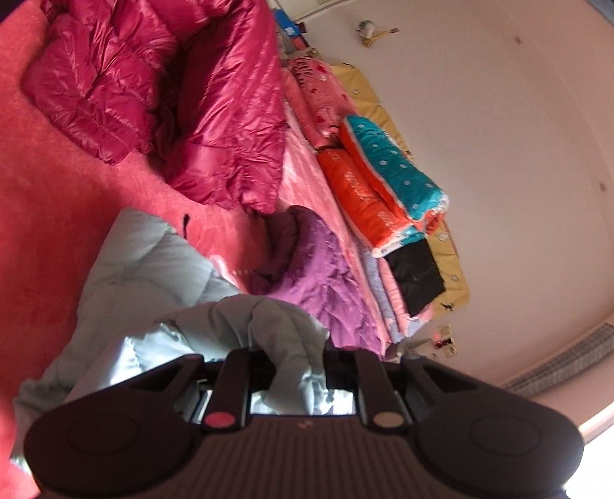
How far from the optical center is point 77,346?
0.121m

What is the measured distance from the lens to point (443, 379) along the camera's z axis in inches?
3.10

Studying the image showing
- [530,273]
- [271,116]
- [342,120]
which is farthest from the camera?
[530,273]

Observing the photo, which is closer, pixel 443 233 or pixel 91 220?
pixel 91 220

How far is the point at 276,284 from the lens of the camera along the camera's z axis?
37.4 cm

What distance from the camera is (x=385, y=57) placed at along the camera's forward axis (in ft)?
5.715

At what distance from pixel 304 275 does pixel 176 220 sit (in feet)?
0.607

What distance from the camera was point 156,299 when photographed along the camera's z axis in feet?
0.586

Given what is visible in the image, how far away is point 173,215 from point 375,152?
1.172m

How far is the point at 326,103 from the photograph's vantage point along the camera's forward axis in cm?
135.3

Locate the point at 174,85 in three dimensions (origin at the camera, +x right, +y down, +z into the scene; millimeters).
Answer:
(-159, -223, 267)

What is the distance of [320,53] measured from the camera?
1.884 metres

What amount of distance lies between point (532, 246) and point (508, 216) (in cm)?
28.1

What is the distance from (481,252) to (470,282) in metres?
0.213

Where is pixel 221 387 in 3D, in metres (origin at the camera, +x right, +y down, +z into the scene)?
(-0.024, 0.033, 0.074)

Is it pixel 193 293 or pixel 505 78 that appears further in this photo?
pixel 505 78

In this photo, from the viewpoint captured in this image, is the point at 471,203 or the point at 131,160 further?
the point at 471,203

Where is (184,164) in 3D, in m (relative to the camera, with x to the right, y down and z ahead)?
(-0.120, -0.104, 0.251)

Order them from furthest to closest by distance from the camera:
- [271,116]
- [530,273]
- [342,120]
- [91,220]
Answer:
[530,273] > [342,120] > [271,116] > [91,220]

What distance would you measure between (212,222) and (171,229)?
0.150 metres

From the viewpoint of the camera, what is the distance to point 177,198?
0.309 m

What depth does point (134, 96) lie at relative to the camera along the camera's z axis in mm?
228

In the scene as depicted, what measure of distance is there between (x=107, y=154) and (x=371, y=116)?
6.275ft
